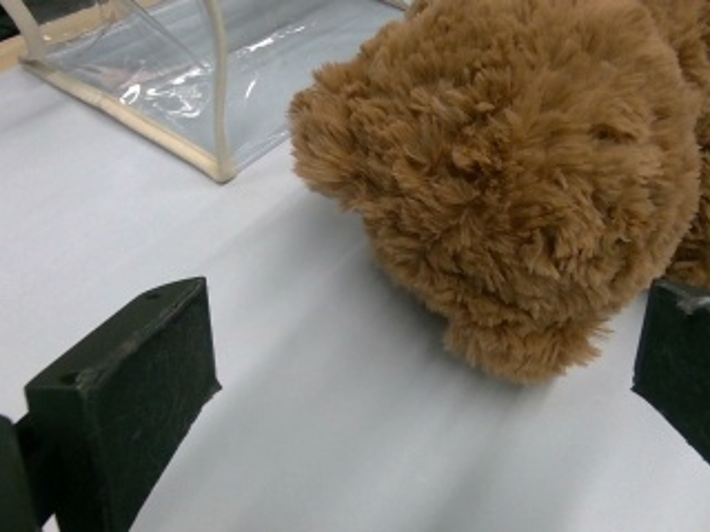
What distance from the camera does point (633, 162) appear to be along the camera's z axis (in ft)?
0.434

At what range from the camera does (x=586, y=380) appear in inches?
7.70

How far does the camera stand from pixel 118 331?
0.075 meters

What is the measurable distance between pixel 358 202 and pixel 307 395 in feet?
0.264

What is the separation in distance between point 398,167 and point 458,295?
0.047m

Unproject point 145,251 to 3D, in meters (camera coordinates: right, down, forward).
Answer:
(-0.103, -0.007, 0.243)

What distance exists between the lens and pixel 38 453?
0.062m

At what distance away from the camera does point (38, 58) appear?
1.126 feet

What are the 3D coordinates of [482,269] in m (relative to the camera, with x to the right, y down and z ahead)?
(0.040, 0.001, 0.149)

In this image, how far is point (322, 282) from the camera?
23.0 centimetres

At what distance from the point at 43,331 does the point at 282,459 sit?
12.3cm

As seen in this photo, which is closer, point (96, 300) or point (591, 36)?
point (591, 36)

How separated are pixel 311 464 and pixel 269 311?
0.234ft

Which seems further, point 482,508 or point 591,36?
point 482,508

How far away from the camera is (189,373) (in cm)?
8.6

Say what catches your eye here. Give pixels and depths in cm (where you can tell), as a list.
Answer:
- clear plastic bag [165, 67]
- brown teddy bear [533, 176]: 13.4 cm

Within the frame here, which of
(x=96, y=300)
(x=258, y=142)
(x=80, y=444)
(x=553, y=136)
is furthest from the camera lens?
(x=258, y=142)

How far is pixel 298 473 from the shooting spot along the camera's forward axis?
17.6 centimetres
